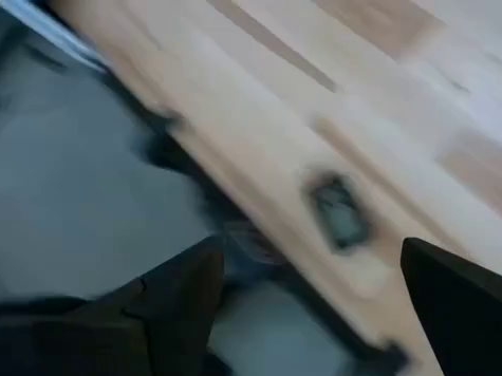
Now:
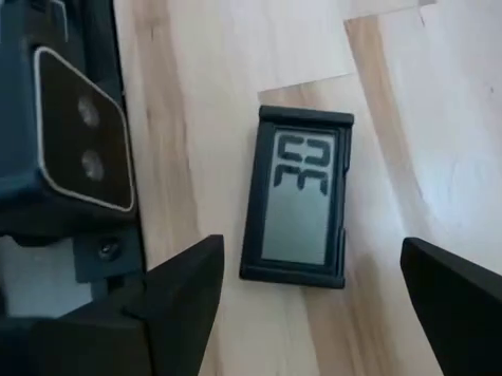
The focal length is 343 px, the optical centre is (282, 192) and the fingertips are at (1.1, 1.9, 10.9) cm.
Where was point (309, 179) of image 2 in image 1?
[336, 204]
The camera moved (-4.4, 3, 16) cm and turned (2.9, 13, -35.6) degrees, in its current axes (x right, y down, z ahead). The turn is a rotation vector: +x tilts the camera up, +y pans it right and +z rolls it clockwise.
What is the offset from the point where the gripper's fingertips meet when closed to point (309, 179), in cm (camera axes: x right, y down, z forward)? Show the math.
Same point in image 1: (336, 204)
Lens distortion: small
With the camera's turn undone = (336, 204) rotated by (-2.9, -13, 35.6) degrees = (240, 226)
Parallax in x = 240 − 309 = -69 px
Pixels from centre = 240 − 282 = -42 px
Depth = (focal length × move right − pixels from centre × move ahead) / parallax = (343 × (-4.4) − (-42) × 16) / (-69) = (-1509.2 − (-672)) / (-69) = -837.2 / (-69) = 12.1 cm
Right of the camera = (x − centre x) × depth / focal length = (309 − 282) × 12.1 / 343 = 1.0 cm
Down from the camera = (y − centre y) × depth / focal length = (179 − 192) × 12.1 / 343 = -0.5 cm
From the fingertips = (right, down, depth) − fingertips = (1.0, -0.5, 12.1) − (1.1, 1.9, 10.9) = (-0.1, -2.4, 1.2) cm
Would the fingertips close on that exact spot? no
